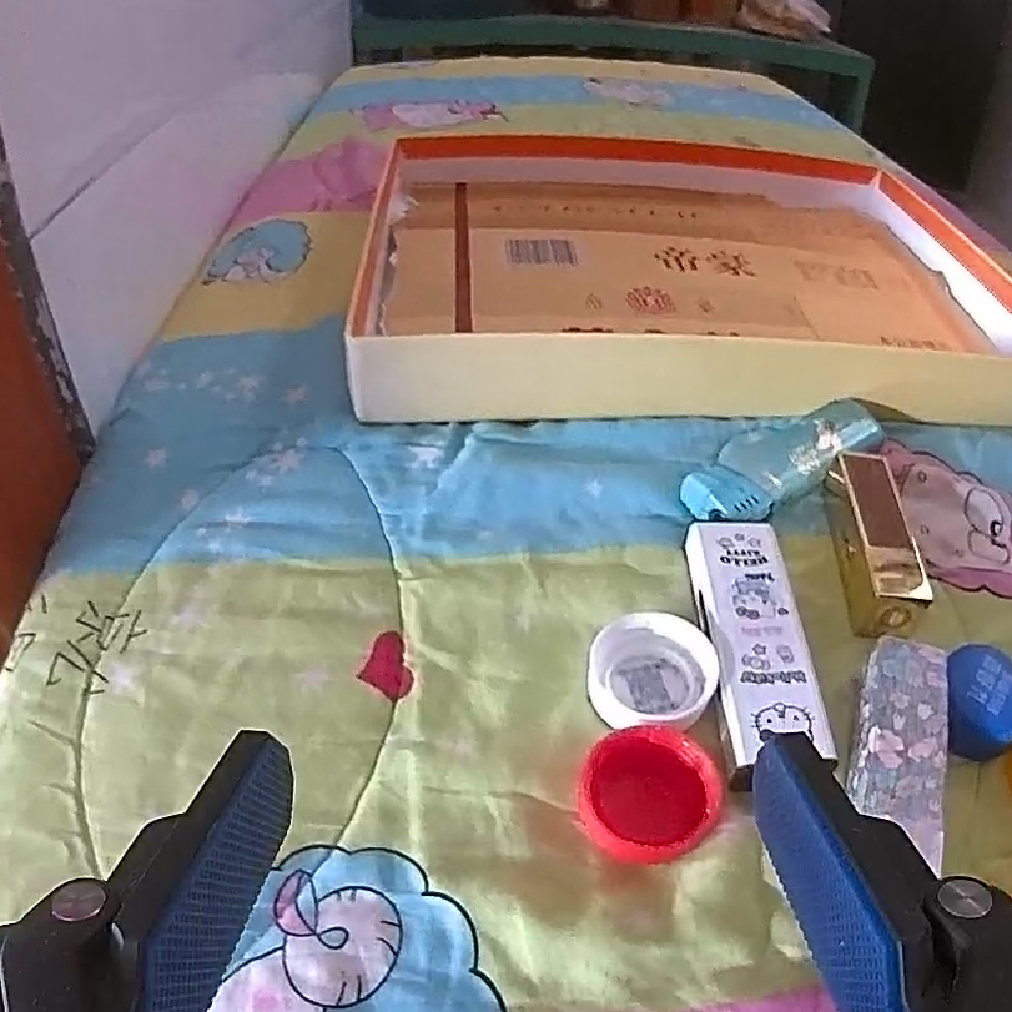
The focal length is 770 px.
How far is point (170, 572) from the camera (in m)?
0.206
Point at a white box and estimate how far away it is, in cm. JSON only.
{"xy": [740, 580], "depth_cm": 20.1}
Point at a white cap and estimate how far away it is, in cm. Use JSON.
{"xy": [650, 671], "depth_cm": 18.4}
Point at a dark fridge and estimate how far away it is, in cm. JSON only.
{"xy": [920, 6], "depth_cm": 160.7}
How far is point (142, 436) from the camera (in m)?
0.250
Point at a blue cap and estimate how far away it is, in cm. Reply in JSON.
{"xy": [990, 699], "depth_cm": 17.0}
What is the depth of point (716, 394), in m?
0.258
